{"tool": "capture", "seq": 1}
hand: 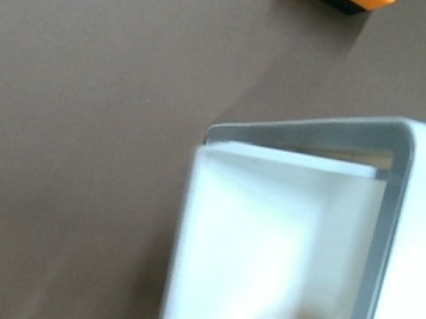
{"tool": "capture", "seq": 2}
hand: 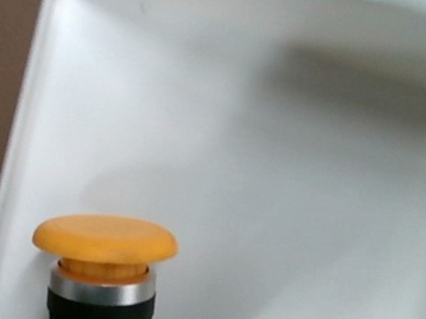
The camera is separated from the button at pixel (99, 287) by 0.136 m.
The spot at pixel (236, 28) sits 0.195 m from the camera.
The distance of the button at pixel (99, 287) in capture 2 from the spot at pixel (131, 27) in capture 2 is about 0.095 m.
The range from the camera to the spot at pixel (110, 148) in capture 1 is 0.450 m.
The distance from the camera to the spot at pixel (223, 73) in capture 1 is 0.468 m.
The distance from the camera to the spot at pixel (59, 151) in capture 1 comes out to 0.440 m.
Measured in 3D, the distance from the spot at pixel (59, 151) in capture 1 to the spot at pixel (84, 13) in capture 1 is 0.114 m.
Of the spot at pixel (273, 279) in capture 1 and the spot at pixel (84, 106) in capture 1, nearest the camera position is the spot at pixel (273, 279) in capture 1.
